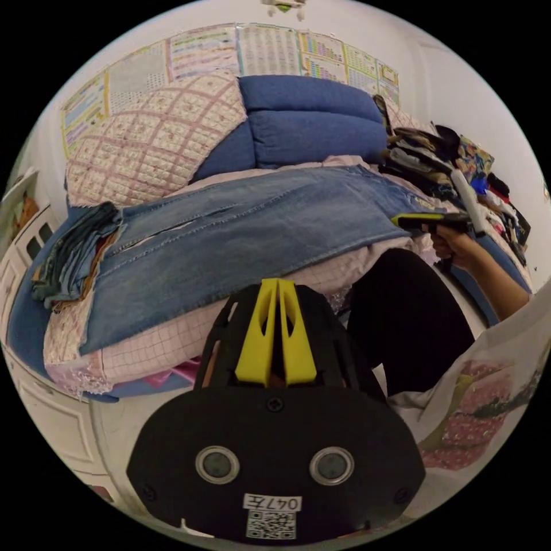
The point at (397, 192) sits 63.7 cm from the camera.
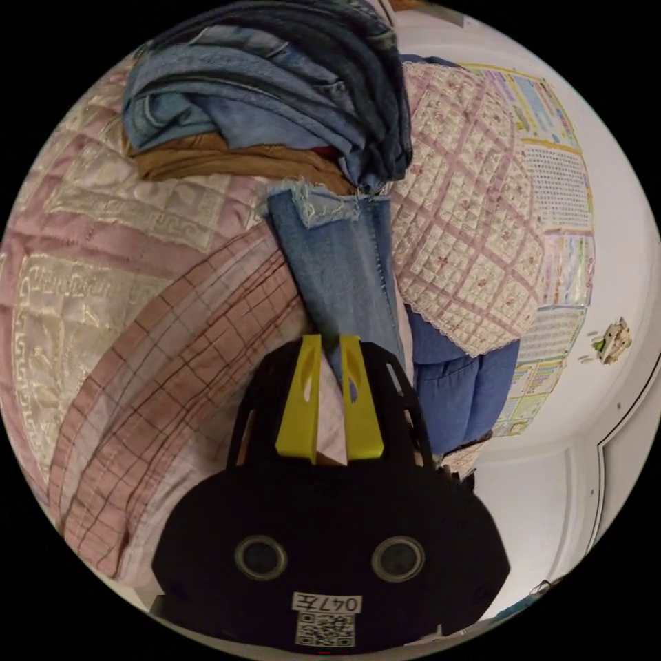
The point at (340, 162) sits 29.2 cm from the camera.
